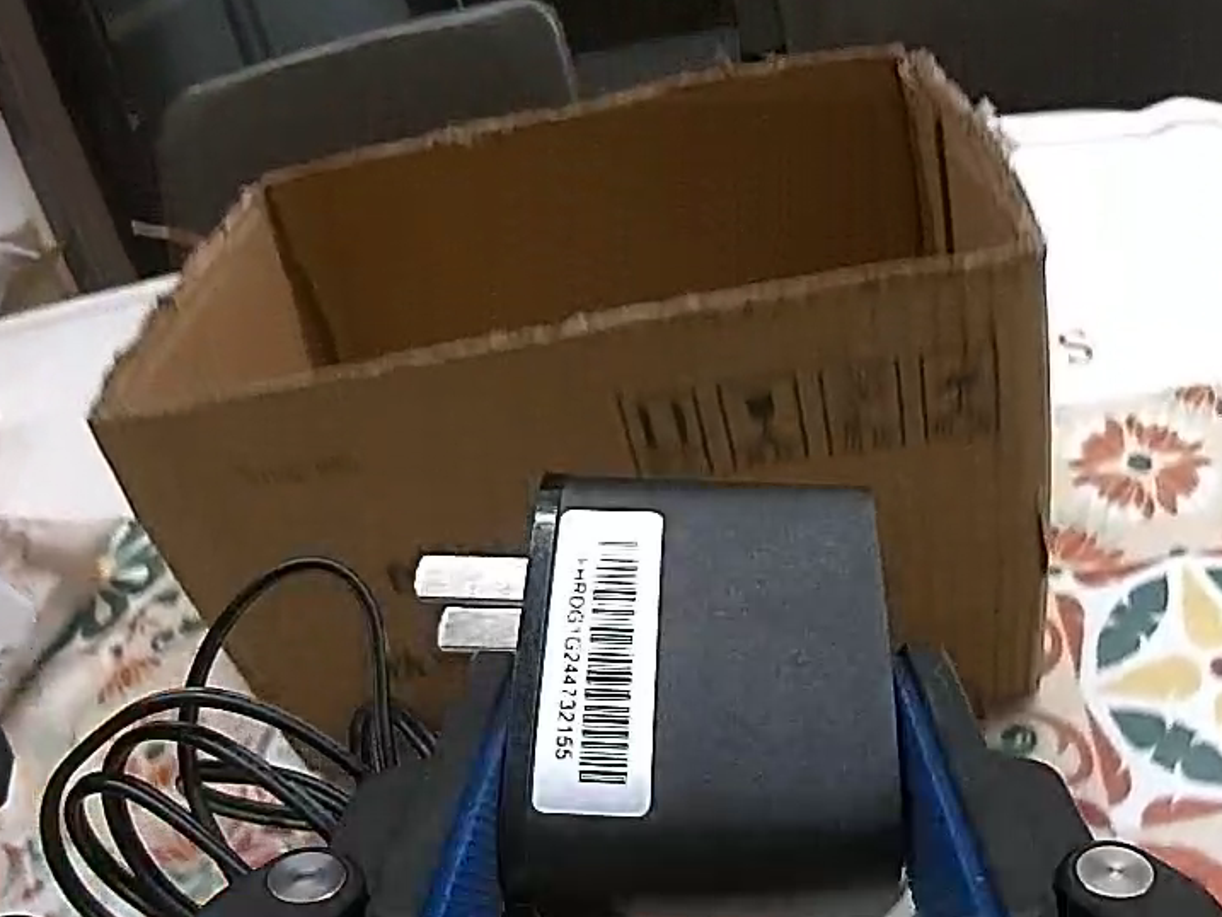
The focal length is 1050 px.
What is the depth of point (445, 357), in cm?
21.6
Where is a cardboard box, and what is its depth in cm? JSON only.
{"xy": [757, 242], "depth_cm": 35.8}
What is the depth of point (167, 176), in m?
0.769
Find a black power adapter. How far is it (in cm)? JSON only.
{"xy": [701, 696], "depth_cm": 10.5}
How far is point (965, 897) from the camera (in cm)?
7.7
